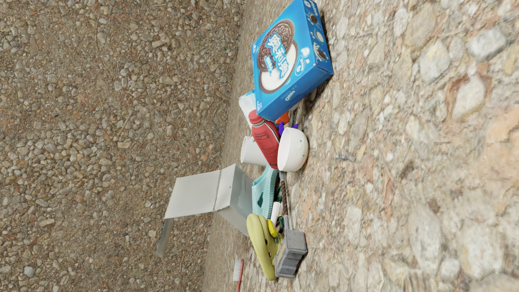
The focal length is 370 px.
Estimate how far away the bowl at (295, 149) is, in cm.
86.6
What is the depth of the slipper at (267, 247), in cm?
91.3
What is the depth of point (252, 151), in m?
1.193
